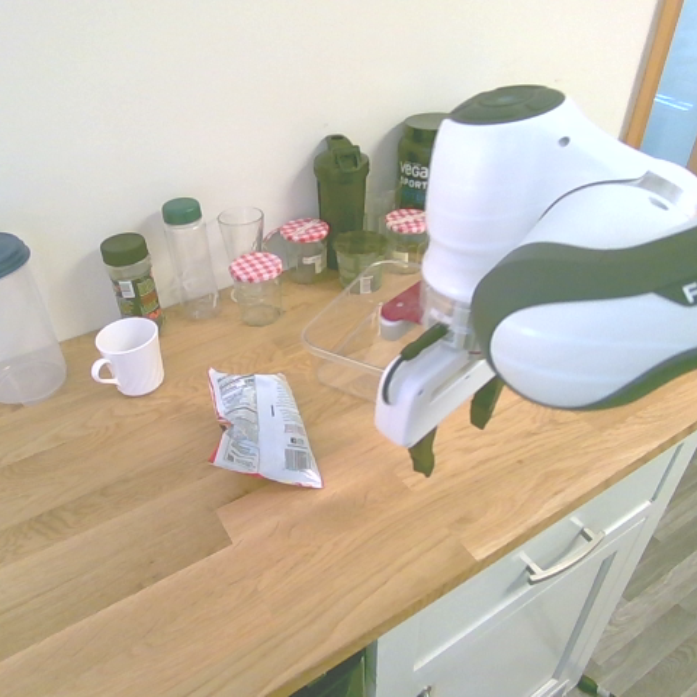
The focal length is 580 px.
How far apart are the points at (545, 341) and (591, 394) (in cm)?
3.7
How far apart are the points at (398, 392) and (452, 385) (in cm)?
5.9
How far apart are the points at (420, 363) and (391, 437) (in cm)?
6.8
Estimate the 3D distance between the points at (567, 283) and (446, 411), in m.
0.228
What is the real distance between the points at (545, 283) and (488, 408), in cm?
31.5
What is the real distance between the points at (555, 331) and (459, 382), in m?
0.197
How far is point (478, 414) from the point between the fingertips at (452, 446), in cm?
4.3
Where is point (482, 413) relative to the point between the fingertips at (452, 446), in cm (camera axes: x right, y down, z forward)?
3.1, -3.4, 0.0
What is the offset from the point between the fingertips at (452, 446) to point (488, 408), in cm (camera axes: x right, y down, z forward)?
3.3, -4.0, -1.1
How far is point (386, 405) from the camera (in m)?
0.451
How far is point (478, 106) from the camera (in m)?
0.352
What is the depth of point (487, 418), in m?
0.584
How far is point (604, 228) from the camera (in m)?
0.292
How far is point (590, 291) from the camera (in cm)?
26.7
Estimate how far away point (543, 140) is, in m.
0.333
